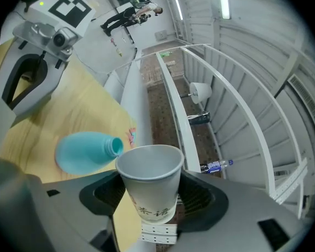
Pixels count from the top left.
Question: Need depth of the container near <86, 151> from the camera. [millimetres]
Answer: 81

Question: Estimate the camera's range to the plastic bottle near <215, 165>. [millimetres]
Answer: 378

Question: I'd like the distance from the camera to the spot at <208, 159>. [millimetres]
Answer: 849

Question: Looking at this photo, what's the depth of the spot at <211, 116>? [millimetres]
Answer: 915

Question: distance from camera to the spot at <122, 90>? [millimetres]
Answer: 1428

